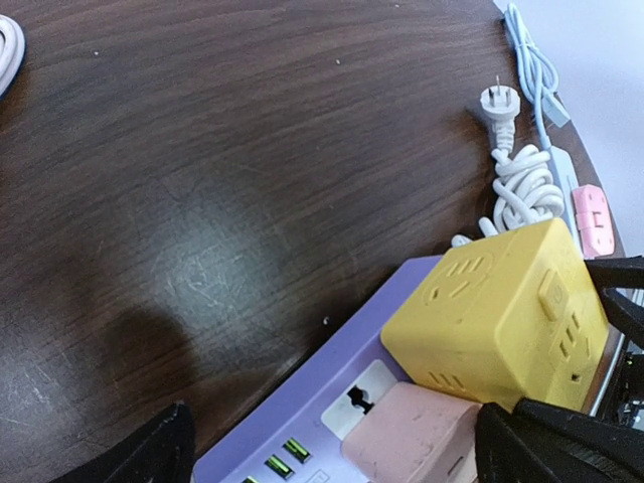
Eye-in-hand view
Query: Where along the depth axis is the spot at [245, 30], counting from the camera? (in cm) No need to be exact.
Result: 17 cm.
Query: Give me the range from the camera to the spot at [445, 147]. (in cm) No need to be exact.
Result: 22 cm.
Query: what's the real distance the spot at [370, 457] to the spot at [412, 111]
(in cm) No need to be exact.
Result: 21 cm.
